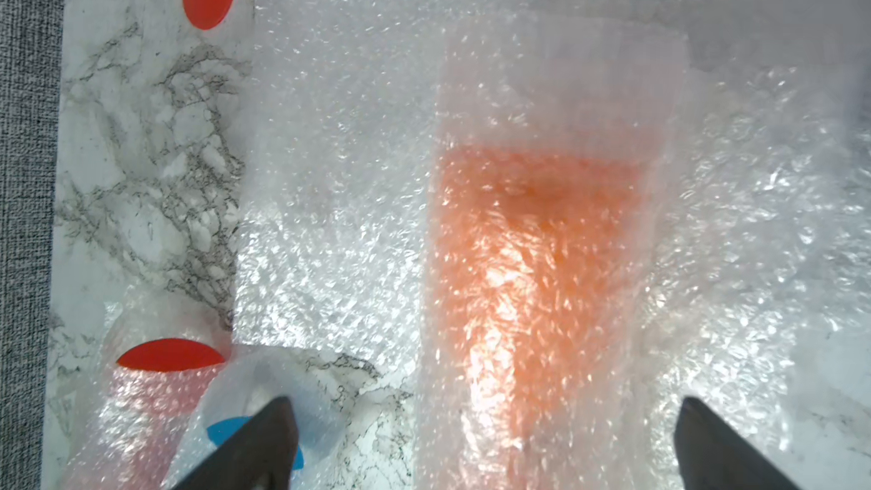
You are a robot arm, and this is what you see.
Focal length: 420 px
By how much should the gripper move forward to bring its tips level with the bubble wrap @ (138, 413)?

about 12.8 centimeters

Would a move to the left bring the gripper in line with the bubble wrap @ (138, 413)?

yep

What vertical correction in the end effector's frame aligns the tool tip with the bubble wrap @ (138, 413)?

down by 16.9 centimeters

